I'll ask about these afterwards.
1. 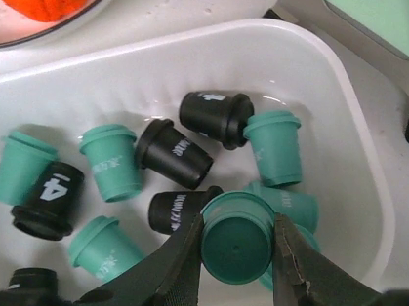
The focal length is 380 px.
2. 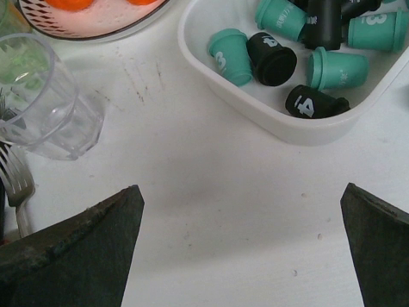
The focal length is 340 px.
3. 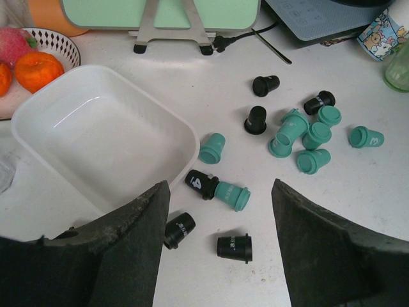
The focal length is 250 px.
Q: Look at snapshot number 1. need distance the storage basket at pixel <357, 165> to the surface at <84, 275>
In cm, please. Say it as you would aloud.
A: eighteen centimetres
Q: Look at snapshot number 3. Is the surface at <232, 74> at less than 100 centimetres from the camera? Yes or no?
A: yes
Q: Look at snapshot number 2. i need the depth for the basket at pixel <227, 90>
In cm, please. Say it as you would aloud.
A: twenty-three centimetres
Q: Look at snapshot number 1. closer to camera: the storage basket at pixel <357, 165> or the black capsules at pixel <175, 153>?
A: the storage basket
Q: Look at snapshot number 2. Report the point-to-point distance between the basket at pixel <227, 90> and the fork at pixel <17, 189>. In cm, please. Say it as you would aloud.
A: twenty-two centimetres
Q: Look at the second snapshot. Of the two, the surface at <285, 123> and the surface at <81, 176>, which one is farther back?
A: the surface at <81, 176>
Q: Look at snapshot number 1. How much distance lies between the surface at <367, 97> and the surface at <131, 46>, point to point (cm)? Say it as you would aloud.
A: sixteen centimetres
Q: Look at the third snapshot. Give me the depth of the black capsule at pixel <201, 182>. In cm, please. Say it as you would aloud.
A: thirty-four centimetres
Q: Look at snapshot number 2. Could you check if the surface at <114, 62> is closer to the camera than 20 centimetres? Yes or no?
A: no
